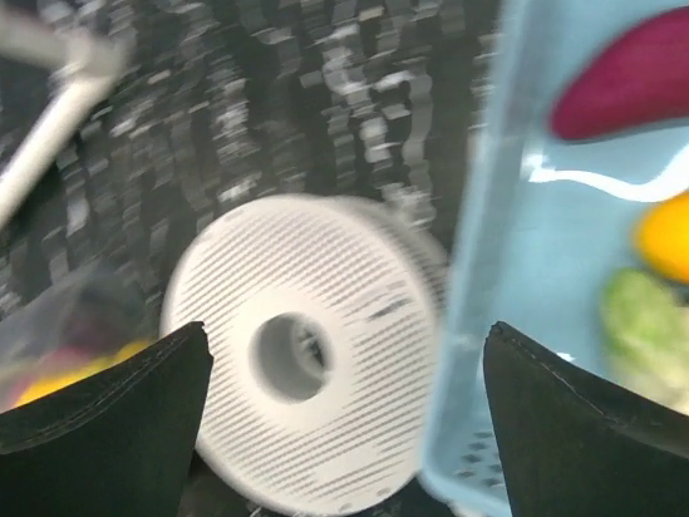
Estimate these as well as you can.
how far away is the spot at x=121, y=82 from the camera in this shot
Answer:
As far as I can tell, the spot at x=121, y=82 is 46.0 centimetres from the camera.
At what distance from the camera does the spot at x=286, y=245 appear?
Answer:
The distance between the lens and the spot at x=286, y=245 is 32.8 centimetres.
What's the distance to the spot at x=497, y=467 from the camera position?
Answer:
In this image, the depth of the spot at x=497, y=467 is roughly 29.3 centimetres.
